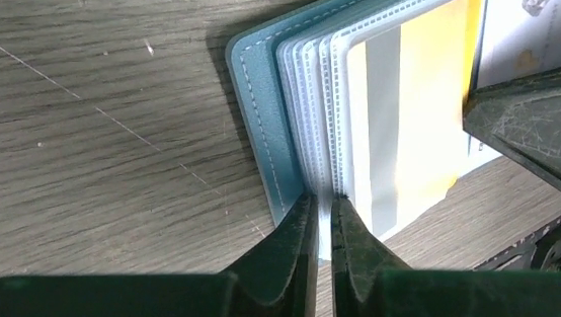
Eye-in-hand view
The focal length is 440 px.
The camera is separated from pixel 521,225 by 0.280 m.
The camera is separated from pixel 124,183 by 0.121 m.
The camera is separated from pixel 260,195 by 0.148 m.
The camera is separated from pixel 449,203 by 0.215 m.
The camera is separated from pixel 432,223 by 0.217 m.
The camera is separated from pixel 149,182 by 0.124 m.
